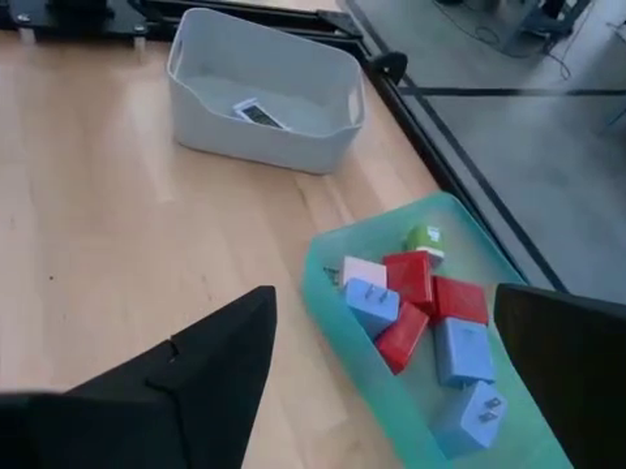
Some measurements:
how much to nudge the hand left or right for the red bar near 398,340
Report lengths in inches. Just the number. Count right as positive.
1.0
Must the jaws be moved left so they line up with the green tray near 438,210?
no
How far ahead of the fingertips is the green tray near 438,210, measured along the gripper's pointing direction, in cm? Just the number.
32.9
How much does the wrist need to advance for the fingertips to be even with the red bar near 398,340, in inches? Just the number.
7.5
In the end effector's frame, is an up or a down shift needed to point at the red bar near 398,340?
down
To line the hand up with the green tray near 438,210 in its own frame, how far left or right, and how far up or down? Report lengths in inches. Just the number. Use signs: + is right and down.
[3.1, 3.1]
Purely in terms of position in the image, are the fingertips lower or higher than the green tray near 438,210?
lower
